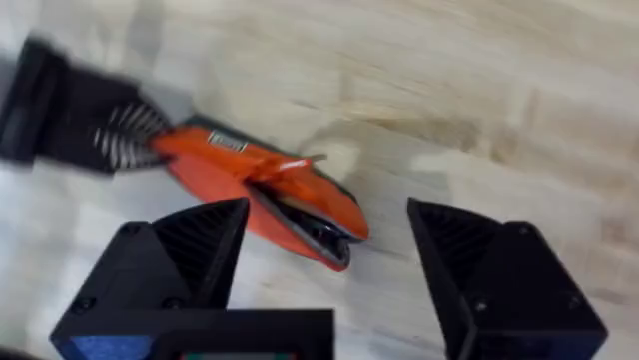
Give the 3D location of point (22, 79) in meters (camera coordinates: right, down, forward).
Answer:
(-0.211, -0.067, 0.255)

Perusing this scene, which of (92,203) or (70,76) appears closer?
(70,76)

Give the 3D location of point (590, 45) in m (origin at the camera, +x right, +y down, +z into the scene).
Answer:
(0.291, -0.141, 0.398)

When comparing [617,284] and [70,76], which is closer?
[70,76]

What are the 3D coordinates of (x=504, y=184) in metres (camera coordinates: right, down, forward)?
(0.203, 0.011, 0.410)

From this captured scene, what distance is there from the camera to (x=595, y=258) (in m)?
0.41

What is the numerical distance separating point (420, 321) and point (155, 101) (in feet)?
1.29

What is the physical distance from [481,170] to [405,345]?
21.9 centimetres

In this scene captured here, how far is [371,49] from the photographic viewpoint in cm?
40.3

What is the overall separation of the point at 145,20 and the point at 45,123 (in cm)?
18.8

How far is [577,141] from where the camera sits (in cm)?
40.5

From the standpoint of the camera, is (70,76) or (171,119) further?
(171,119)

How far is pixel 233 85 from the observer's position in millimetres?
409

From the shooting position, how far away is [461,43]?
0.40 m

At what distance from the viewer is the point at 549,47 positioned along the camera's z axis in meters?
0.40

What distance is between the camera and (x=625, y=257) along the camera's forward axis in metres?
0.41

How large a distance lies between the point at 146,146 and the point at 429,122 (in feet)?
0.95

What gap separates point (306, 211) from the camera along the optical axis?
322 mm

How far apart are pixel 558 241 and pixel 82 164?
1.580 feet

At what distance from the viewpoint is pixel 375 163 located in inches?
16.17

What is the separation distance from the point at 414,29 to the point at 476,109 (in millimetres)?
112
